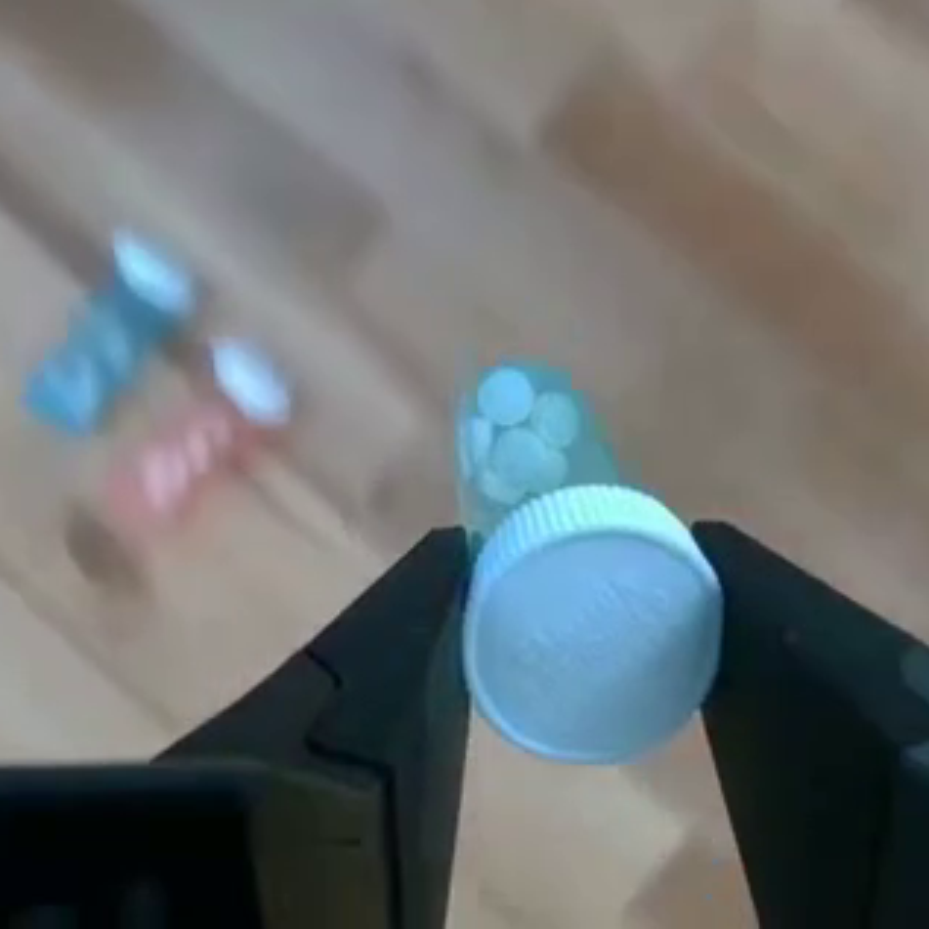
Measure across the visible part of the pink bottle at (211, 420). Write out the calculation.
True size ≈ 7.8 cm
Endpoints: (111, 521), (271, 361)
Size in pixels = √((271 - 111)² + (521 - 361)²) = 226 px
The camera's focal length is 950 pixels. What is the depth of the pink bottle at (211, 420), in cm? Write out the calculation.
Depth = focal length × true size / size in pixels = 950 × 7.8 / 226 = 32.8 cm
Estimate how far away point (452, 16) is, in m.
0.308
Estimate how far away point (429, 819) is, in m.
0.076
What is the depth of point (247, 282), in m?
0.316
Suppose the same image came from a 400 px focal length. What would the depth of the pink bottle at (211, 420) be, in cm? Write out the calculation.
Depth = focal length × true size / size in pixels = 400 × 7.8 / 226 = 13.8 cm
